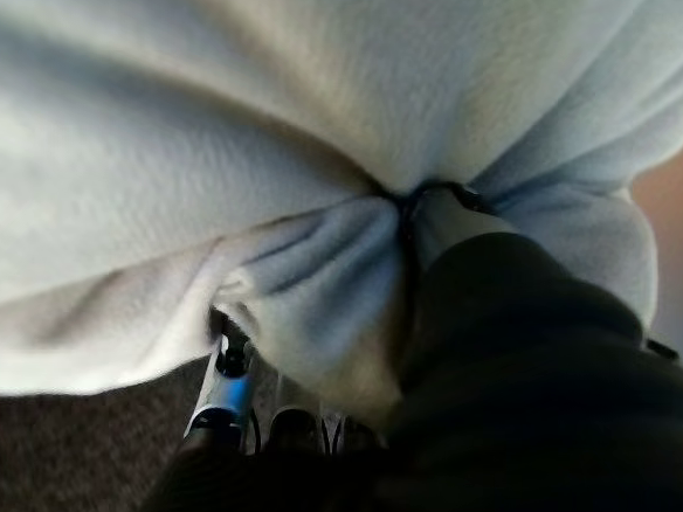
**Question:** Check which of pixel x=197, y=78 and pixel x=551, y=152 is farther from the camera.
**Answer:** Pixel x=551, y=152

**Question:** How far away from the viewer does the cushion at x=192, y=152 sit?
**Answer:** 2.5 in

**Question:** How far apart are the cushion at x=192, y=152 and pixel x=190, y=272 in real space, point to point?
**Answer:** 1.0 in

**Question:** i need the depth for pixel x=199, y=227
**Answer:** 2.7 in

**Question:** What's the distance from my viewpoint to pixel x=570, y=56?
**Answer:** 2.8 in

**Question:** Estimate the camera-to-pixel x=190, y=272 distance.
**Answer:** 3.0 in

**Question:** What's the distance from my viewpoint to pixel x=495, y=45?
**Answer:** 2.6 in

